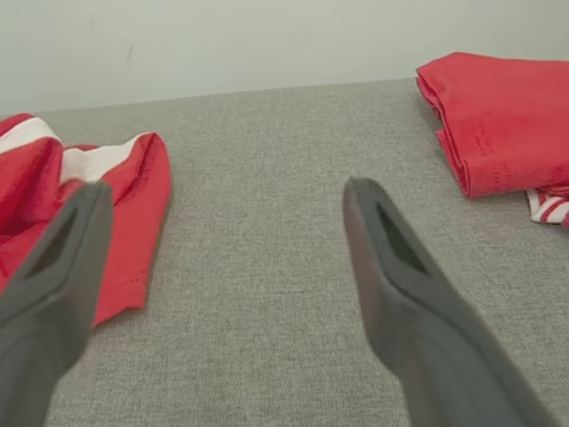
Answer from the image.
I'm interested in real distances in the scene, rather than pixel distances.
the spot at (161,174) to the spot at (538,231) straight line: 192mm.
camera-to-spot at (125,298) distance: 245mm.
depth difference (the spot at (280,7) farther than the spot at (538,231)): 293mm.
